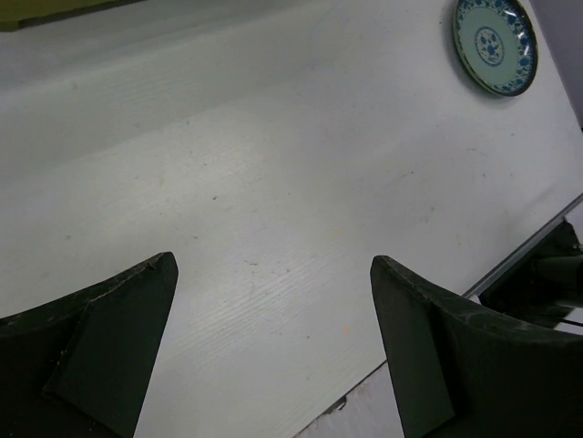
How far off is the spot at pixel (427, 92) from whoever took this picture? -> 421 millimeters
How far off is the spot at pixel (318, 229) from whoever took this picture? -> 350 millimeters
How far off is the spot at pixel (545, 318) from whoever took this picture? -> 460 millimeters
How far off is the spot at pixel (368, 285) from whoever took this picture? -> 367 millimeters
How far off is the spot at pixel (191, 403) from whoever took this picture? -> 292 millimeters
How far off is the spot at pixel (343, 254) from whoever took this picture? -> 359 millimeters
